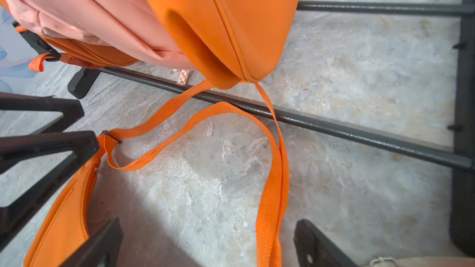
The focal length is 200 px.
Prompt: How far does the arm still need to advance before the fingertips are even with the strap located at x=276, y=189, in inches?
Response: Estimated 3.6 inches.

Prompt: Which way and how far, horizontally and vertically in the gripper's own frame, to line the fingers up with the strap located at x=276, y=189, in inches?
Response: Go 2.6 inches to the right and 2.6 inches down.

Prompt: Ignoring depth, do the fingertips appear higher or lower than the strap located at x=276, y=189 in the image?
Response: In the image, the fingertips appear lower than the strap located at x=276, y=189.

